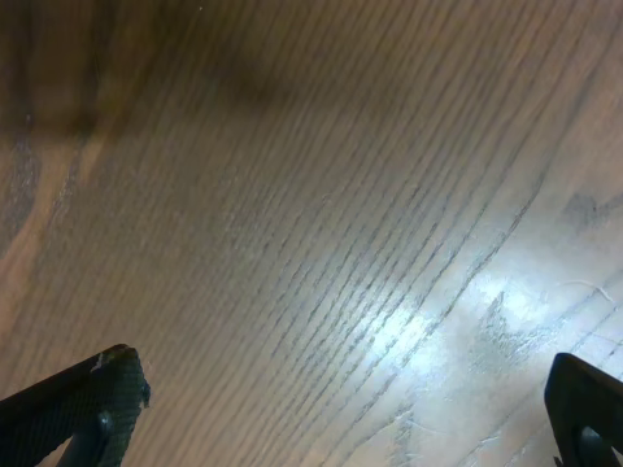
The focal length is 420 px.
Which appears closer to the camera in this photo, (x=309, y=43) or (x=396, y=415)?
(x=309, y=43)

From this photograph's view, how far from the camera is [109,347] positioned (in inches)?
7.55

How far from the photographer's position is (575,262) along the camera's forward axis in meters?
0.192

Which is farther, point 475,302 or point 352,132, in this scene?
point 475,302

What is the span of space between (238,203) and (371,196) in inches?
2.20

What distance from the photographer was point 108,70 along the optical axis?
0.159 m

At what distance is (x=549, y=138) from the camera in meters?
0.174

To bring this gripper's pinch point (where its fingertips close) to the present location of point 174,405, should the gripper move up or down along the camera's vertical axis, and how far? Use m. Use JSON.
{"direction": "down", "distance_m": 0.047}

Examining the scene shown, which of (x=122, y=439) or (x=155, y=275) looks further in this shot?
(x=155, y=275)

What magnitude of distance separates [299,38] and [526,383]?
19.8cm

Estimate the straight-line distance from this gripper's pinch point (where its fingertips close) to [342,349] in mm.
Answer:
106

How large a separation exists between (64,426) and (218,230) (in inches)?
4.33

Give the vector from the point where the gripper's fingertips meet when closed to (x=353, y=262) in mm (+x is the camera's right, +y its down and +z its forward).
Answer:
(13, -22, 91)

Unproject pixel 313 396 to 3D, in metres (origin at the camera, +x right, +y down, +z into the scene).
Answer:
(0.001, 0.079, 0.206)

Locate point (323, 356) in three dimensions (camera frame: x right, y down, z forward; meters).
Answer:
(0.006, 0.058, 0.199)

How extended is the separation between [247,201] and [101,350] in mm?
94

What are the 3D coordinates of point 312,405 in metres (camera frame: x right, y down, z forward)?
(0.001, 0.084, 0.207)

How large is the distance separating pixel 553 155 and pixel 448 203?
1.99 inches

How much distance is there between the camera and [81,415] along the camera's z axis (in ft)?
0.259

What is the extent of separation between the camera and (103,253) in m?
0.179

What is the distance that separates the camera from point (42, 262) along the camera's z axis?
0.179m

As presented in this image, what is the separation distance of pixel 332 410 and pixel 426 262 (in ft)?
0.289

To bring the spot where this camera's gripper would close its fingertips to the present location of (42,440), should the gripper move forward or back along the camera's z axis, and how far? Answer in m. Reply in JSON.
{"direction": "back", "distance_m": 0.025}

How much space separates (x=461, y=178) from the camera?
177 mm

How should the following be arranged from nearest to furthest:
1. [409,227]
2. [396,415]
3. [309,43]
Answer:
1. [309,43]
2. [409,227]
3. [396,415]

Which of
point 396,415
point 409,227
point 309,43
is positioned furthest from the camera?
point 396,415

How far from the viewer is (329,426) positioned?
21.1 cm
